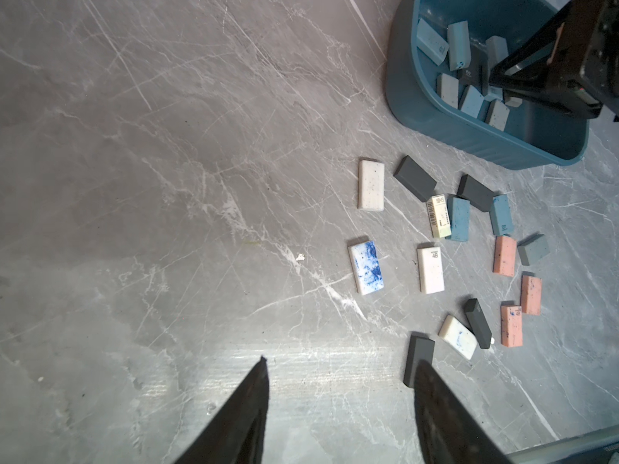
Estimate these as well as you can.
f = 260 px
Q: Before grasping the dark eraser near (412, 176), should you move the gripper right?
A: Yep
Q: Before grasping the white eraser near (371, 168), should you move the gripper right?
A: Yep
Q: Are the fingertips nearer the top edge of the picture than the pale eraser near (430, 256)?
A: Nope
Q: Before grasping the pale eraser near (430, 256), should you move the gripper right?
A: Yep
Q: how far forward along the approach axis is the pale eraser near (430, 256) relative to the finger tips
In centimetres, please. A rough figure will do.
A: Approximately 17 cm
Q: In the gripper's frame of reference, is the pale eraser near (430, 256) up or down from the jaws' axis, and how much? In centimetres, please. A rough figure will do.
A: Down: 6 cm
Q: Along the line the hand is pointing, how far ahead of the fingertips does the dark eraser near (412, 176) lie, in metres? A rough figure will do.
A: Approximately 0.20 m
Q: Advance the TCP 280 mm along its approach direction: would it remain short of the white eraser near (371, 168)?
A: Nope
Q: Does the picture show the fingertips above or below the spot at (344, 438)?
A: Above
